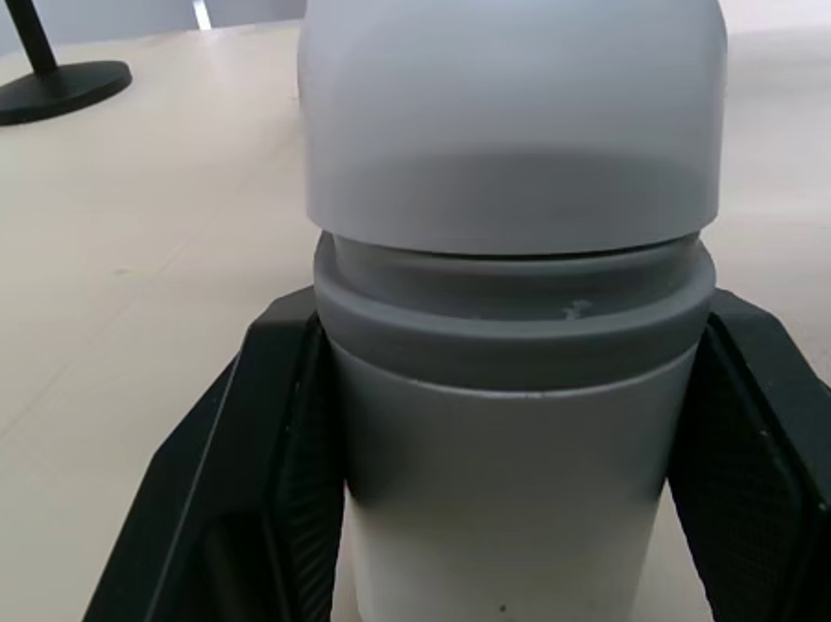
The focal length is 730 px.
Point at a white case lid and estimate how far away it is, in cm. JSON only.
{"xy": [516, 43], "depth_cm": 6.0}
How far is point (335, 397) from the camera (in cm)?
7.8
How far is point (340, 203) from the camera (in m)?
0.066
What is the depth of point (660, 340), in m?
0.065
